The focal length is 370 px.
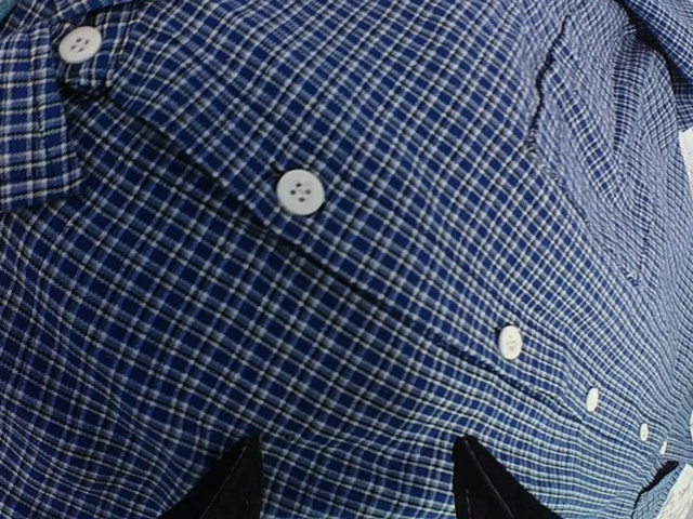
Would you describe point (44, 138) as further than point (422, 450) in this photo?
No

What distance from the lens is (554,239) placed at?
12.7cm

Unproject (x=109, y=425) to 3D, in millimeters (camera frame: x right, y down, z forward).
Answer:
(-65, 42, 76)

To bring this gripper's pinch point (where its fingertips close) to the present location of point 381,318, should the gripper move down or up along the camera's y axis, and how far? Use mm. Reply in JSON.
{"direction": "up", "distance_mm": 39}

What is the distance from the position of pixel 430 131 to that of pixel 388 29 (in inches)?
1.51

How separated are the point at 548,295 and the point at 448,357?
0.056 meters

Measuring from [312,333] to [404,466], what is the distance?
0.054 m

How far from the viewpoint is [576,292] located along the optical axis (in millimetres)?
136

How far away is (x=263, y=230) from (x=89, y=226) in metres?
0.045

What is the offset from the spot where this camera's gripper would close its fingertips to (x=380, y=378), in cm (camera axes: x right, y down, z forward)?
(0.7, -2.2, 0.6)

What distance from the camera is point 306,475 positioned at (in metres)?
0.092

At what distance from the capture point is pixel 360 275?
95 mm

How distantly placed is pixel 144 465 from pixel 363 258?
0.276 ft

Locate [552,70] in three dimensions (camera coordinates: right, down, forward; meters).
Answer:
(0.091, -0.090, 0.133)

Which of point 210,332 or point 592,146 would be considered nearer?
point 210,332

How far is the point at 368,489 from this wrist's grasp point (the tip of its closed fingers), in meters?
0.016

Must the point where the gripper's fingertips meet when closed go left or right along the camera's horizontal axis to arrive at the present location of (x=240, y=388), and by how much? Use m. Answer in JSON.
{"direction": "left", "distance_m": 0.030}

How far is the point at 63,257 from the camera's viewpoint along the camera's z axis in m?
0.069

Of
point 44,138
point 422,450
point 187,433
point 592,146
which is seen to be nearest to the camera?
point 44,138

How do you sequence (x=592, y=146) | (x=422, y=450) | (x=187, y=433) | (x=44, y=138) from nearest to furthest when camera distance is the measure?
(x=44, y=138)
(x=187, y=433)
(x=422, y=450)
(x=592, y=146)

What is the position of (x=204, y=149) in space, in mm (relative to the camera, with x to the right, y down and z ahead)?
(-36, -28, 80)

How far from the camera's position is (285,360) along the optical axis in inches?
3.54

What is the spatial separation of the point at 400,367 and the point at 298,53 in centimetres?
9.4

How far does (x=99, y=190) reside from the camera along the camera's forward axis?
0.073 m

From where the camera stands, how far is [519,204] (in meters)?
0.119

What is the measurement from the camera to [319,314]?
93 millimetres

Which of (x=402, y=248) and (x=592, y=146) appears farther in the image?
(x=592, y=146)
